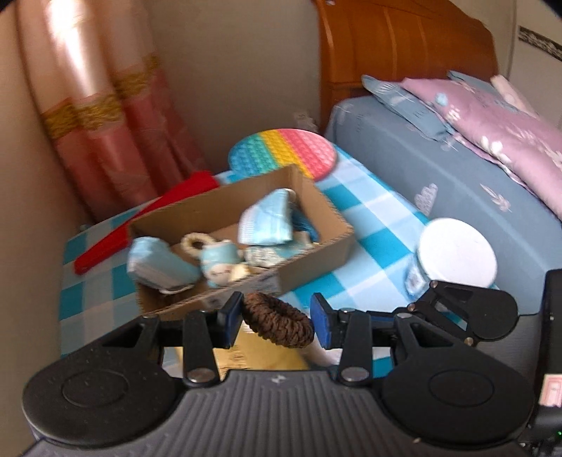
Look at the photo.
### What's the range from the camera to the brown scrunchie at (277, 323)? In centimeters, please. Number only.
12.3

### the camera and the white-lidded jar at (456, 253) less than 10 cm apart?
No.

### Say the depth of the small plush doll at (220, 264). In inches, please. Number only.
10.7

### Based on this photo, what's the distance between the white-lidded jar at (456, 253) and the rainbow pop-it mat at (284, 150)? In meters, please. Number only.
0.354

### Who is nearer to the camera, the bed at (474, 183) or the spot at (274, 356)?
spot at (274, 356)

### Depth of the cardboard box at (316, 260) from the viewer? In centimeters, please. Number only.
26.7

